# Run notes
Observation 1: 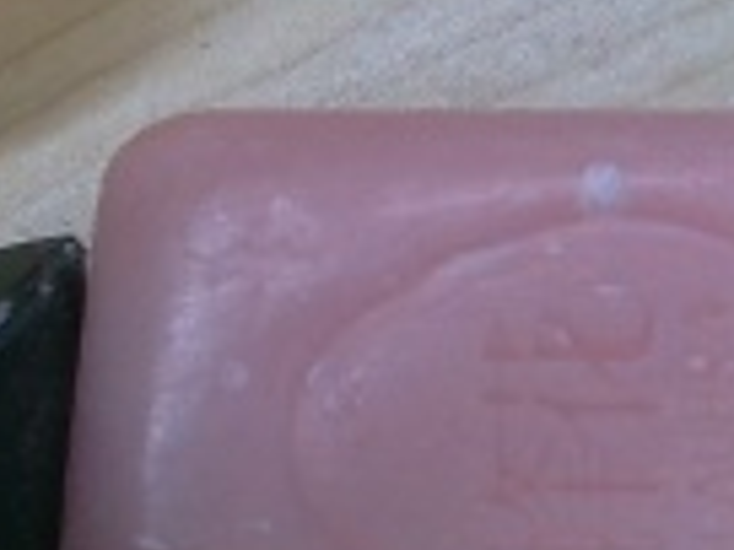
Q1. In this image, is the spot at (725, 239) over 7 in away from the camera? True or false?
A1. false

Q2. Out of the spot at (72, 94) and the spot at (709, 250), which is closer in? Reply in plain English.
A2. The spot at (709, 250), it seems.

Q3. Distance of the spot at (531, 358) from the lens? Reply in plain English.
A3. The spot at (531, 358) sits about 3.0 in away.

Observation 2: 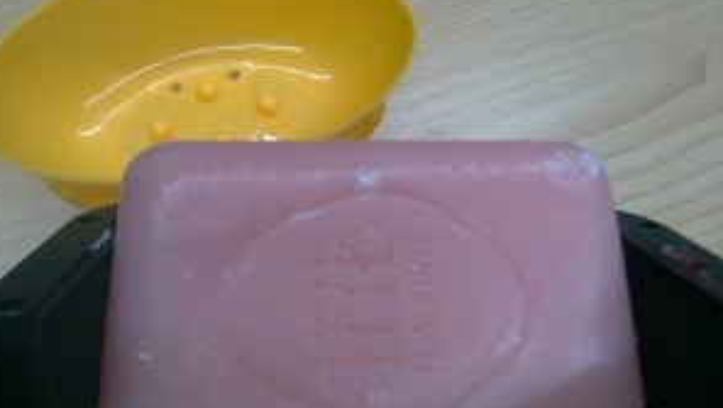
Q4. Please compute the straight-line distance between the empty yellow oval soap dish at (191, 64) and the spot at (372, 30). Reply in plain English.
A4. It's about 2.5 in.

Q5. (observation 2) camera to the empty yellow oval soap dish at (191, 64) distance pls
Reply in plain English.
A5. 7.0 in.

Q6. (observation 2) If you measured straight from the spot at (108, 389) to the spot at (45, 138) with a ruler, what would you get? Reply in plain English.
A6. They're about 4.4 in apart.

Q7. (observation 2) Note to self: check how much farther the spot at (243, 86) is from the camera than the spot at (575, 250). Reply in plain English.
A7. 4.0 in farther.

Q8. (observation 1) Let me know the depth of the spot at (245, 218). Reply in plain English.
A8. 3.1 in or so.

